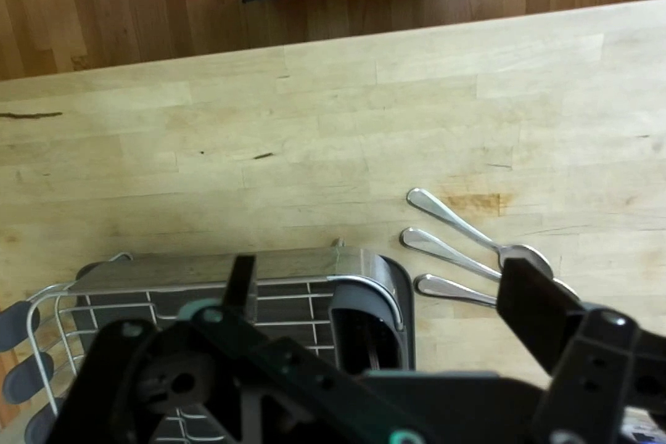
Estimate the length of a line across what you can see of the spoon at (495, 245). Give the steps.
Actual size ≈ 16.5 cm
Edges: (406, 198), (552, 276)
Size in pixels = sqrt((552 - 406)^2 + (276 - 198)^2) = 166 px
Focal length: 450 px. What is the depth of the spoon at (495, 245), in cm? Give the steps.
Depth = focal length * actual size / size in pixels = 450 * 16.5 / 166 = 44.7 cm
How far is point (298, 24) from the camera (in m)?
1.248
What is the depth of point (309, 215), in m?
0.486
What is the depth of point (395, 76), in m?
0.428
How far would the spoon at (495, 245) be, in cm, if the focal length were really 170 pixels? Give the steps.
Depth = focal length * actual size / size in pixels = 170 * 16.5 / 166 = 16.9 cm
